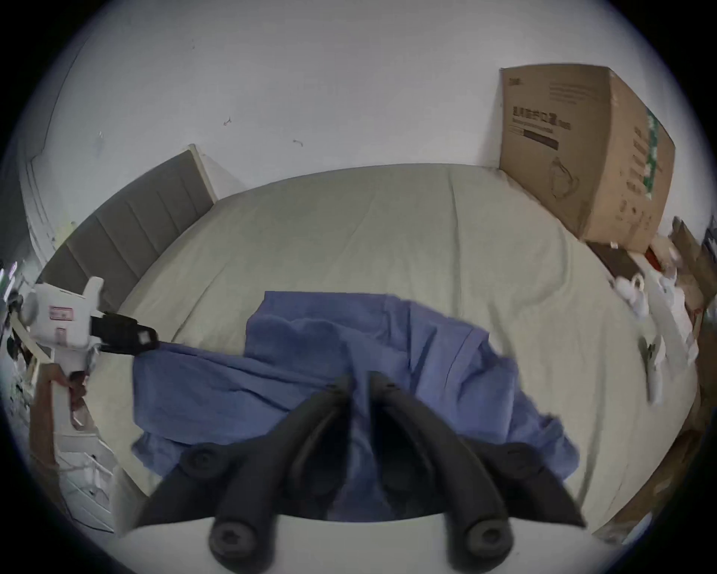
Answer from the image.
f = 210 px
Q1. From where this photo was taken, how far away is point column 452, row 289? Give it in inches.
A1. 11.9

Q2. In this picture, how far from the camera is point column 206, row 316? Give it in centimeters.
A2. 33.7

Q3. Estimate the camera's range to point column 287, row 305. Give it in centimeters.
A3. 32.4

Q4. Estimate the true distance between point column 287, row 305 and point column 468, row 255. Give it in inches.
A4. 12.8

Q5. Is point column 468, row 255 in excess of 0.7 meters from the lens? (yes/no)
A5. No

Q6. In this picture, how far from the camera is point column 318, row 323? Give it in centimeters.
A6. 26.3

